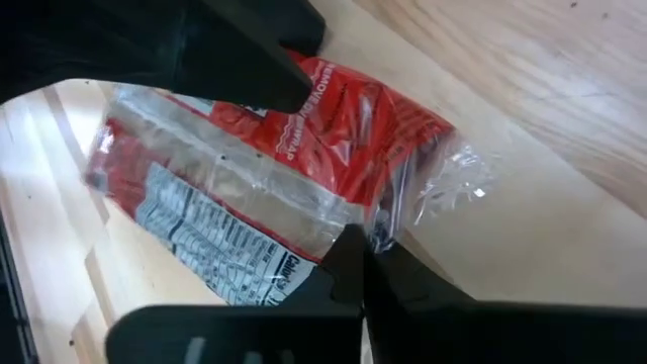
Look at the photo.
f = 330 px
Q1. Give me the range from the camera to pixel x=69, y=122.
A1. 0.239 m

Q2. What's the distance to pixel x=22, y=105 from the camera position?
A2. 0.287 m

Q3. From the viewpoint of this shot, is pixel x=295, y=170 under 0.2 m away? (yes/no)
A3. yes

